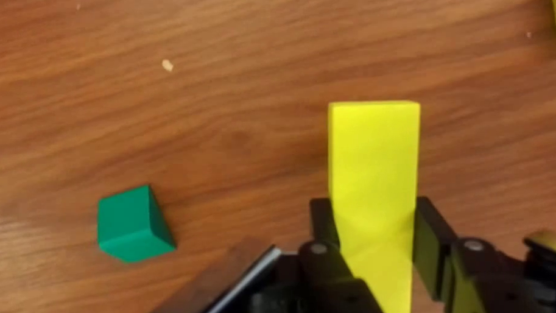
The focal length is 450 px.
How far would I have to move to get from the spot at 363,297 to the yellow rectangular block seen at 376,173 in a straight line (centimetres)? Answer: 7.4
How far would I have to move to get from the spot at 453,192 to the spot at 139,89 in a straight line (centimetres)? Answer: 17.0
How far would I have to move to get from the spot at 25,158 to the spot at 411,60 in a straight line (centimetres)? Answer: 20.7
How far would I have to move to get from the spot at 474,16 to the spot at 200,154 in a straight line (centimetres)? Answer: 14.9
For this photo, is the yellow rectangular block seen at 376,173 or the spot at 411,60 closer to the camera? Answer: yellow rectangular block seen at 376,173
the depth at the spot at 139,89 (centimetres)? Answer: 23.1
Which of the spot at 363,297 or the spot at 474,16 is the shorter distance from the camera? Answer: spot at 363,297
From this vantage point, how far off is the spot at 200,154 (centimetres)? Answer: 23.7
